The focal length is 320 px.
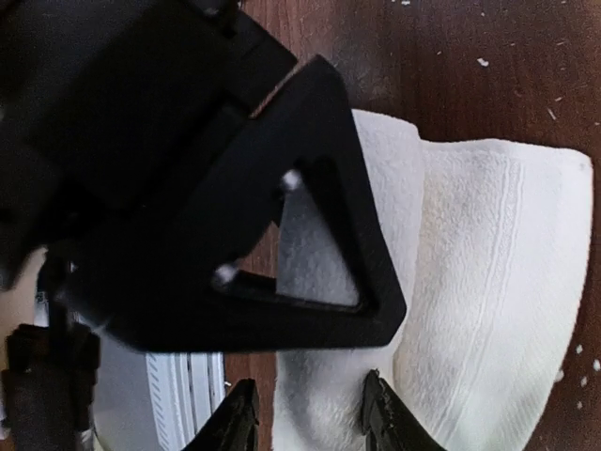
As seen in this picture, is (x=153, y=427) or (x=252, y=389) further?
(x=153, y=427)

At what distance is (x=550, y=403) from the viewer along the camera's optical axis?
0.263 ft

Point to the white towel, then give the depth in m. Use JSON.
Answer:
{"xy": [488, 283], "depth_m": 0.100}

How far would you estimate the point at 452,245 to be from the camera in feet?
0.36

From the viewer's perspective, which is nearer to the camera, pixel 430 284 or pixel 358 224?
pixel 358 224

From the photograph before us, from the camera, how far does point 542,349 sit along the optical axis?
8.5 centimetres

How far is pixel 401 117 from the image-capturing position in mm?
125

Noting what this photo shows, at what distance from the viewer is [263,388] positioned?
0.17 m

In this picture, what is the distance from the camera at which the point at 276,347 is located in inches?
2.43

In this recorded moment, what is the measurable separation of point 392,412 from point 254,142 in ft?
0.23

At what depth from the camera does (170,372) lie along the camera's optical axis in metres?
0.25

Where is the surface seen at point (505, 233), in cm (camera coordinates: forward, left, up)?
(9.7, -7.0, -0.3)

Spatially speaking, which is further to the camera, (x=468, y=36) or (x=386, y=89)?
(x=386, y=89)

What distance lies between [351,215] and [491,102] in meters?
0.08

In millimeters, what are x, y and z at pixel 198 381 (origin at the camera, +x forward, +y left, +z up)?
(221, 84, -124)

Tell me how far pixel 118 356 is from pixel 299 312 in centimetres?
41.3

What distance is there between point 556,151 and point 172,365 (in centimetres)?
30.0

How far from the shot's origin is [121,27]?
0.03 m
